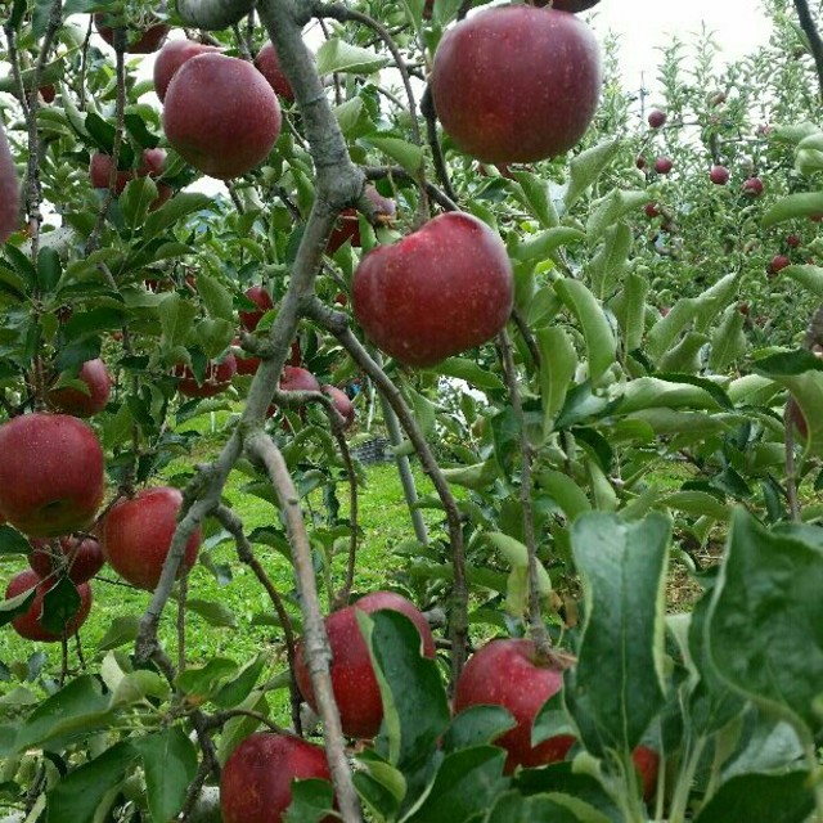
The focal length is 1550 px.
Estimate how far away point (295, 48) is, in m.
0.844
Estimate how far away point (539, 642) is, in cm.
79.1
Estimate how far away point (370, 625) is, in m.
0.671
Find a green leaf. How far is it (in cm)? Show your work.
Position in the image: (619, 628)
Edges: (611, 749), (624, 522)
Size in pixels = √((624 - 611)² + (749 - 522)²) = 227 px
True size ≈ 8.5 cm
Depth = focal length × true size / size in pixels = 1550 × 8.5 / 227 = 58.0 cm
